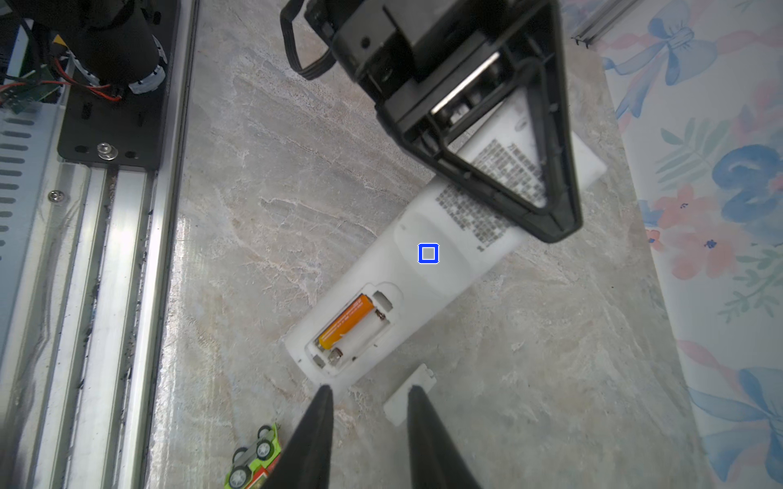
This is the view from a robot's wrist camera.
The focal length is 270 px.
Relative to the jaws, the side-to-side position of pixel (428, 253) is three centimetres to the right.
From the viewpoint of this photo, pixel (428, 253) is thirteen centimetres away.
